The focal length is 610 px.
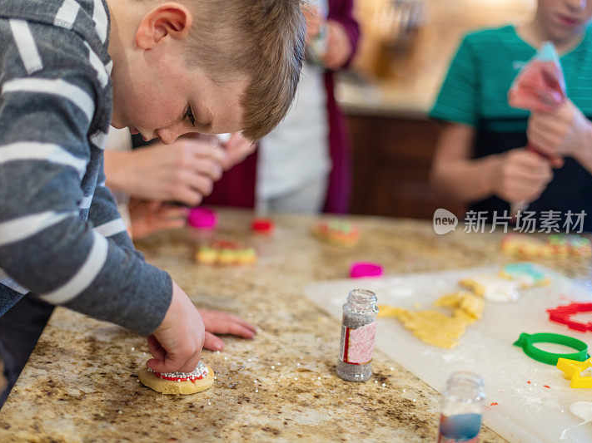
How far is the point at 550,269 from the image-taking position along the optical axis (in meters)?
1.29

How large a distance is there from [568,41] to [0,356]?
115 centimetres

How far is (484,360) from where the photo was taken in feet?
2.79

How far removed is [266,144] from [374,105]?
4.28 ft

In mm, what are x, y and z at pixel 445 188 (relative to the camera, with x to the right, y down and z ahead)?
(382, -85, 1561)

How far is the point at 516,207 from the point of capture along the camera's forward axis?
1.23 meters

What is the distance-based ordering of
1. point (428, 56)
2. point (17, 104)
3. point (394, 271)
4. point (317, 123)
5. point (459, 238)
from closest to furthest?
1. point (17, 104)
2. point (394, 271)
3. point (459, 238)
4. point (317, 123)
5. point (428, 56)

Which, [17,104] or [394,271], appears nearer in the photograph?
[17,104]

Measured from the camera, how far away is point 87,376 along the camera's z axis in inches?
28.7

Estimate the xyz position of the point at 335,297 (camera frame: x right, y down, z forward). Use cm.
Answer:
(7, 13, 104)

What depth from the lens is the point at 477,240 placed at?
1489 mm

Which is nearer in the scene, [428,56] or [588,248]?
[588,248]

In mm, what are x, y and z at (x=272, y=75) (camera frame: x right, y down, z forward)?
(-28, -175, 725)

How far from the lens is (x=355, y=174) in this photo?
2.97m

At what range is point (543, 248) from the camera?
1409 mm

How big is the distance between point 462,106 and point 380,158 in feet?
4.60

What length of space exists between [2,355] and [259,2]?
2.52 feet

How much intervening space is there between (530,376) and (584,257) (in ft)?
2.22

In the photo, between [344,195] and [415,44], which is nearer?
[344,195]

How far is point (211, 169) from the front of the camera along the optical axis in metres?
1.17

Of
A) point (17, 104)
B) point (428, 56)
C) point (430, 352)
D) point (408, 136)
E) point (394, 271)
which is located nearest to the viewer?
point (17, 104)

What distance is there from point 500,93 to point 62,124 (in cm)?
110

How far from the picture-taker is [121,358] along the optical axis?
2.57 ft
